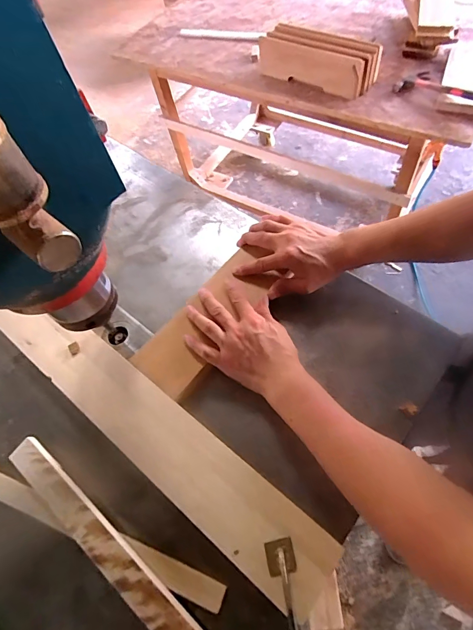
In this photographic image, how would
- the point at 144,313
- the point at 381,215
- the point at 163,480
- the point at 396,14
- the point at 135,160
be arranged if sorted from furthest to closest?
the point at 381,215 → the point at 396,14 → the point at 135,160 → the point at 144,313 → the point at 163,480

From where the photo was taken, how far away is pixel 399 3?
1198 millimetres

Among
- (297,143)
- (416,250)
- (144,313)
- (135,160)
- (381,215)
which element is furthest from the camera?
(297,143)

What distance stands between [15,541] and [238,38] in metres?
1.484

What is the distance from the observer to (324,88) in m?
1.008

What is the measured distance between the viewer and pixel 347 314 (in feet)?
1.712

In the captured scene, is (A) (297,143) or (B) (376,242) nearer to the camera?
(B) (376,242)

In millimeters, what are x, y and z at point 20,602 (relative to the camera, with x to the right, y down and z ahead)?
(-227, 305, 402)

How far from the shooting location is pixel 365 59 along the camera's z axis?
0.904m

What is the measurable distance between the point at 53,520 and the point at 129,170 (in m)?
0.604

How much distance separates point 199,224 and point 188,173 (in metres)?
1.231

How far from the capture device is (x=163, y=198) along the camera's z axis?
2.251ft

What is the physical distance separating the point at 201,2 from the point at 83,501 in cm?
176.0

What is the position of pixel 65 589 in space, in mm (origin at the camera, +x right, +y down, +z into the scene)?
(-191, 309, 423)

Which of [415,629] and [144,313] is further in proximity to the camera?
[415,629]

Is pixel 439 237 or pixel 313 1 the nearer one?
pixel 439 237

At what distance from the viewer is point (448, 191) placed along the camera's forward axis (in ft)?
6.042

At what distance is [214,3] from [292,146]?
0.870 meters

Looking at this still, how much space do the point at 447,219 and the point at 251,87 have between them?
0.889 m

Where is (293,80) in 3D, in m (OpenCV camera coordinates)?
(0.173, -0.700, 1.048)

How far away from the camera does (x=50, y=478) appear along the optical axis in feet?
1.414

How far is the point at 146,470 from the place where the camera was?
1.397ft

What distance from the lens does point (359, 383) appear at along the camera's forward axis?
1.525 ft
